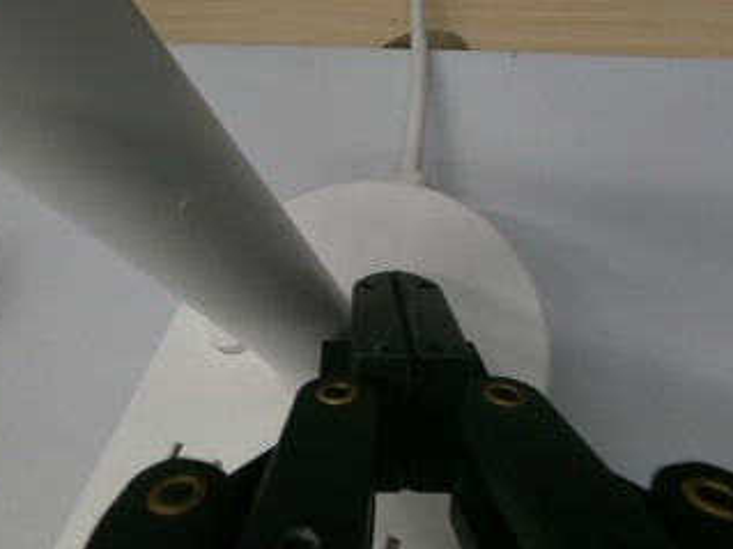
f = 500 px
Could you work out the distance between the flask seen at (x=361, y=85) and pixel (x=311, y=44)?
There isn't a flask in this view.
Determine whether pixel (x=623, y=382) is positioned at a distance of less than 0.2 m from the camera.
Yep
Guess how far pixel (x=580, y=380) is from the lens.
Pixel (x=580, y=380) sits 0.131 m from the camera.
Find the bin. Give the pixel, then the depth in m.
No bin in view, so I can't say.
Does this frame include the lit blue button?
Nope
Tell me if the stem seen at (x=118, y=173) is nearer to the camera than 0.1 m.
Yep
